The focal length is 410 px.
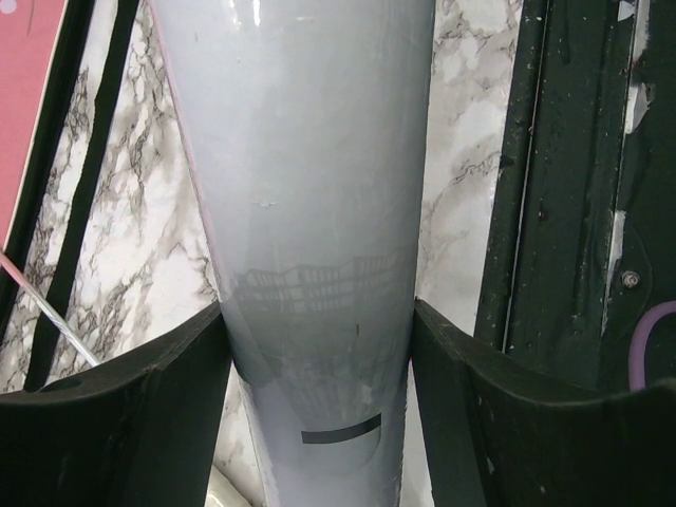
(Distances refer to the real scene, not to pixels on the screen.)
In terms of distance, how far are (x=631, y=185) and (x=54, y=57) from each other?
19.48 inches

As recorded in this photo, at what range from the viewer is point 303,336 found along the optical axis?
10.6cm

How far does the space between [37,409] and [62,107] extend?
16.67 inches

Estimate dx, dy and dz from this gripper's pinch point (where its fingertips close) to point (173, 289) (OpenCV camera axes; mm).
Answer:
(-135, 8, 200)

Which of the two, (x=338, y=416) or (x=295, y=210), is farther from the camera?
(x=338, y=416)

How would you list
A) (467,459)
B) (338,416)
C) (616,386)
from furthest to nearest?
(616,386), (338,416), (467,459)

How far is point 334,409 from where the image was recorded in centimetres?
12.0

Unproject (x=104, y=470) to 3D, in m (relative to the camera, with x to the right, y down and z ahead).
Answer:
(-0.039, 0.035, 0.067)

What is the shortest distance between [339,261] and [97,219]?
0.347 metres

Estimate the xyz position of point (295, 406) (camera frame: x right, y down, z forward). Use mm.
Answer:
(-13, 43, 119)

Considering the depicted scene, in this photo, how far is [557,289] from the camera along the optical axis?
304 mm

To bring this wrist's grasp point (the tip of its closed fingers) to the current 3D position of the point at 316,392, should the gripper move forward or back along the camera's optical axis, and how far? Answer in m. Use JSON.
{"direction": "back", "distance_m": 0.033}

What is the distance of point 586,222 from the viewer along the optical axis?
304mm

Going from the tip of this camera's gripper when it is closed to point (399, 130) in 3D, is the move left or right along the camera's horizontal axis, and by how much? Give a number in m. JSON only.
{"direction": "right", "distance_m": 0.019}

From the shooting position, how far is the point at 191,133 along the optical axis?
0.091 m

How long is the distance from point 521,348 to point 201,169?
11.14 inches

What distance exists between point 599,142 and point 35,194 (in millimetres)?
478

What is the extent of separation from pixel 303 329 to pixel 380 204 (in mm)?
37

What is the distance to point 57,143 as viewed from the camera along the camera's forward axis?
14.84 inches

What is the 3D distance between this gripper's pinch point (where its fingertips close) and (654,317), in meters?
0.214

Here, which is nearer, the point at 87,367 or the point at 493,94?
the point at 493,94

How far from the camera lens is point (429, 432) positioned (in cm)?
11.5

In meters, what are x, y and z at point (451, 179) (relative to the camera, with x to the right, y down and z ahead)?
(0.086, -0.062, 0.322)

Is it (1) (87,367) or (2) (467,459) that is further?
(1) (87,367)

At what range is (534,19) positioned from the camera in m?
0.323

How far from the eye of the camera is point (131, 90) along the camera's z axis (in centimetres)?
37.1

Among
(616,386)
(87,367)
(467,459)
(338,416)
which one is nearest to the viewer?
(467,459)
